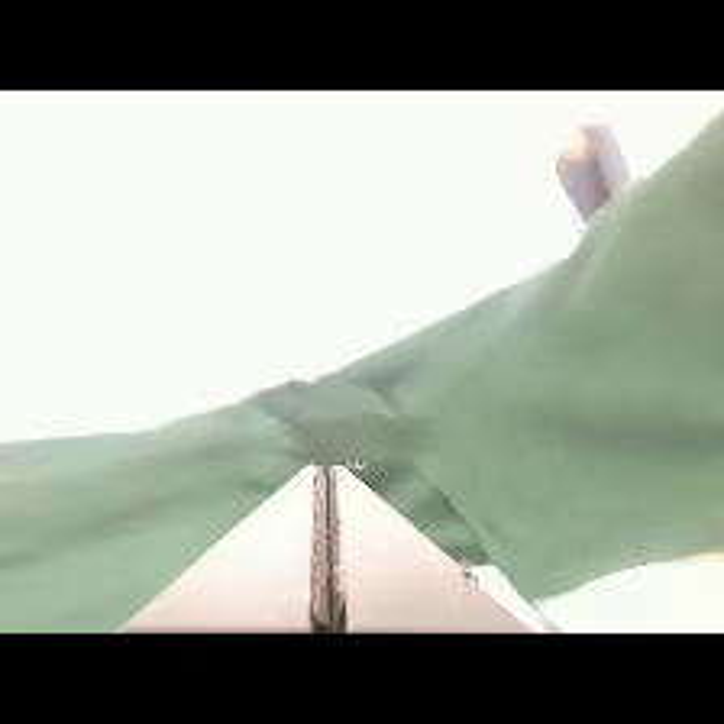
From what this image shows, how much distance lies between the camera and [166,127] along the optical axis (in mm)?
431

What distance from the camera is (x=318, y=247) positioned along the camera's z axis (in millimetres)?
523

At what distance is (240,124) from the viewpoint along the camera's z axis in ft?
1.566

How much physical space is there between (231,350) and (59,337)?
4.26 inches

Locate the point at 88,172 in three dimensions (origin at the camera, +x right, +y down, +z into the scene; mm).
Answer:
(-124, -101, 388)

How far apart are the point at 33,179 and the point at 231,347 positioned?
140 mm

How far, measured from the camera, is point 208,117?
18.00 inches

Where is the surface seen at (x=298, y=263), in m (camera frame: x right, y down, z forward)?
(-0.025, -0.072, 0.506)

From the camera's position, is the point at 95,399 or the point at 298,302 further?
the point at 298,302

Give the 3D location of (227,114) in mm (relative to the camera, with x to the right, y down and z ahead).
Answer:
(-66, -157, 470)

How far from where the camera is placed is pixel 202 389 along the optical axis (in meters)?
0.428

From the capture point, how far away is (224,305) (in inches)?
17.76

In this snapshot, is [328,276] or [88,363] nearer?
[88,363]

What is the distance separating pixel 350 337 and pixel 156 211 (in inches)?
6.59

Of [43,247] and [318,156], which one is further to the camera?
[318,156]

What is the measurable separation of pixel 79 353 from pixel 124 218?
0.256ft

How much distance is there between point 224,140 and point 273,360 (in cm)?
13.5

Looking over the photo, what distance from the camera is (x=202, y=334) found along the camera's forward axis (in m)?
0.434

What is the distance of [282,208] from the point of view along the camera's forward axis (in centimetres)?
50.0

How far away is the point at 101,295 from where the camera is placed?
15.21 inches

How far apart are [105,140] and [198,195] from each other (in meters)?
0.065
